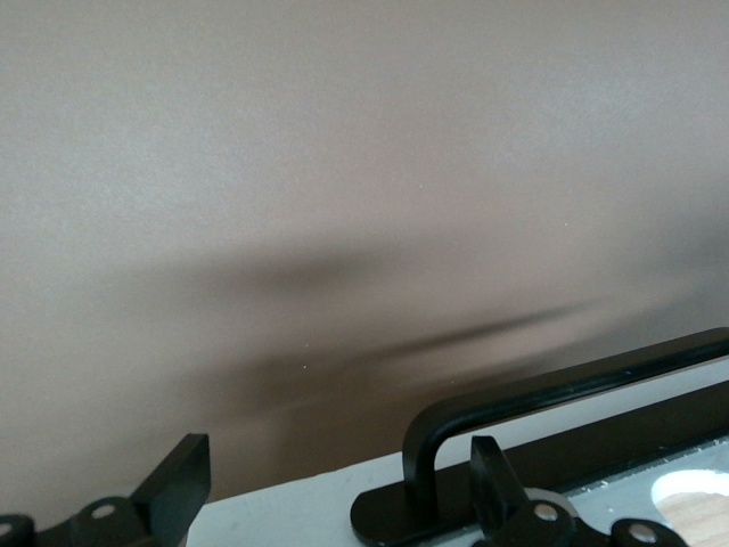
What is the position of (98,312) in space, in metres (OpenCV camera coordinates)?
(-0.147, 0.019, 0.239)

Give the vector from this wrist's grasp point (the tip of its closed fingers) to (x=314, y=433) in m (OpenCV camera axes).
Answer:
(-0.024, 0.039, 0.123)

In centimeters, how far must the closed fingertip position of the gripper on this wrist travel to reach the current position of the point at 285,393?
12.2

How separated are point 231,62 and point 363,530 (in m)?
0.236

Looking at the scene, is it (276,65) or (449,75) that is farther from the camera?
(449,75)

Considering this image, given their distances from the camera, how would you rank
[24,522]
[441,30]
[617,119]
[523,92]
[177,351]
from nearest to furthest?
[24,522] < [177,351] < [441,30] < [523,92] < [617,119]

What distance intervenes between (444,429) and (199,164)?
0.624ft

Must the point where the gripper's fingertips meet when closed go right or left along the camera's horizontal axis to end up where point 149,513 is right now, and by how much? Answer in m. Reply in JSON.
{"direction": "left", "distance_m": 0.045}

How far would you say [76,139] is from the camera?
0.735 feet

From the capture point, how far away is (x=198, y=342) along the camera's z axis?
0.844ft

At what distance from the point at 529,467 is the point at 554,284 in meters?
0.189

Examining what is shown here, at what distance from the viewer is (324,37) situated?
0.254 m

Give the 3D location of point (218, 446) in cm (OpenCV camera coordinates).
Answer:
(-9.2, 10.3, 27.0)

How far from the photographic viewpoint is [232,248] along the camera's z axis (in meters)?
0.256

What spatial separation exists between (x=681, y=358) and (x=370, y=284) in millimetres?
170

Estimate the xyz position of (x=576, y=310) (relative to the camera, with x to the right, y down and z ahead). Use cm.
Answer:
(16.0, 2.5, 33.7)

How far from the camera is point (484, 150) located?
11.66 inches

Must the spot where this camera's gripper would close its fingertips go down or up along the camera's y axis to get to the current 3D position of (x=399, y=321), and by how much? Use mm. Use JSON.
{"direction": "up", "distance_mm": 33}

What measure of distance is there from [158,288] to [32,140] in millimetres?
94

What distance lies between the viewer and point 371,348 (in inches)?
11.47

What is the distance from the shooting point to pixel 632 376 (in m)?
0.158

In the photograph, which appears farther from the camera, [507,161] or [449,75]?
[507,161]

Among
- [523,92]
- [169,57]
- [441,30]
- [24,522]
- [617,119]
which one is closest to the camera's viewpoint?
[24,522]

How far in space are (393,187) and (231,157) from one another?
0.099 metres

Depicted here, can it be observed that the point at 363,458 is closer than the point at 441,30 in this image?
No

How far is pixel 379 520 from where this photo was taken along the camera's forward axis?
0.156 m

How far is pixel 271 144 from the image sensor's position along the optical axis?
25.4 cm
